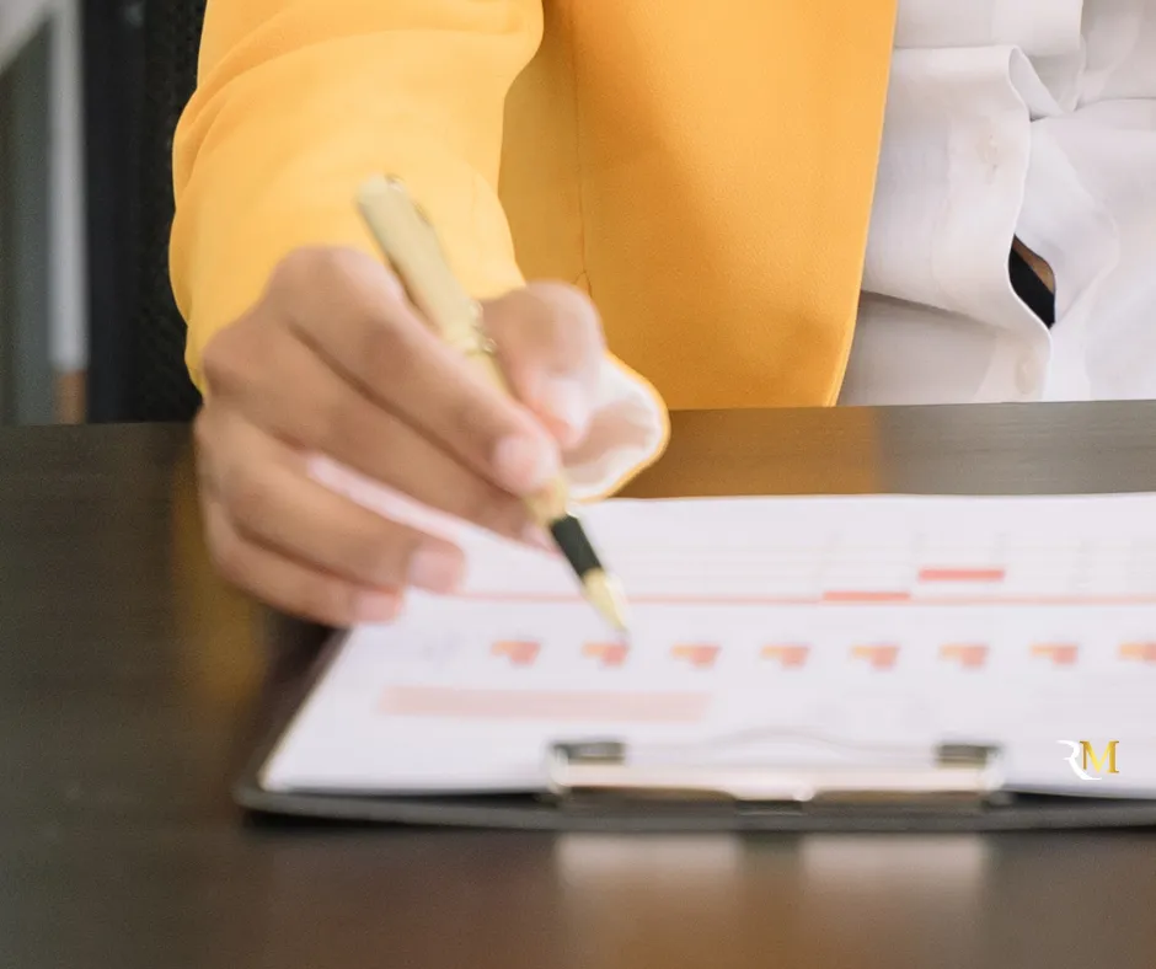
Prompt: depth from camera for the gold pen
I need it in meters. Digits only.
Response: 0.585

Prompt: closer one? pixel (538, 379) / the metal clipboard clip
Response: metal clipboard clip

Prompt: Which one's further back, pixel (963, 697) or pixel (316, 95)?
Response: pixel (316, 95)

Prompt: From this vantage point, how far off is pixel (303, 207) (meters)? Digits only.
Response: 0.698

